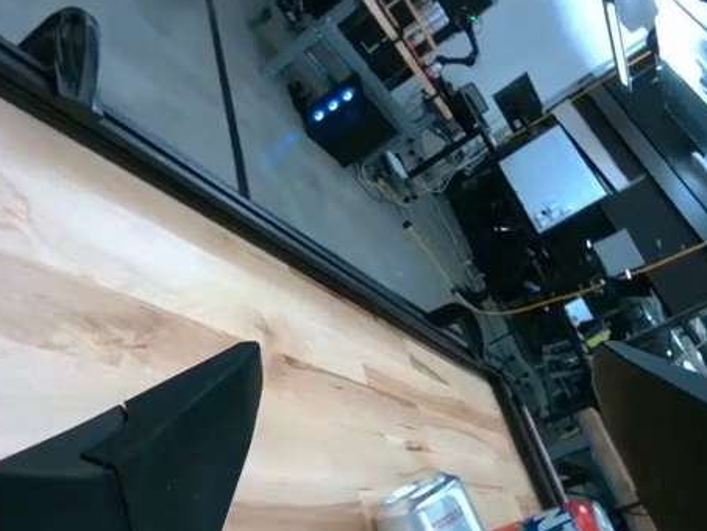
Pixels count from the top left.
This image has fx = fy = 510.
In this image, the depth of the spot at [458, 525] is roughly 33.0 centimetres.
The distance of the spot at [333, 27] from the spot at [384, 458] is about 250.1 centimetres.
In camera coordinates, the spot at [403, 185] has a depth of 346.7 centimetres.
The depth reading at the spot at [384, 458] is 40.7 centimetres.
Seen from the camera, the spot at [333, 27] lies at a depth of 252.3 centimetres.
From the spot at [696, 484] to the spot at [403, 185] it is 345.5 centimetres.
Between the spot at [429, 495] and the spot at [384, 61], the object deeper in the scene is the spot at [384, 61].
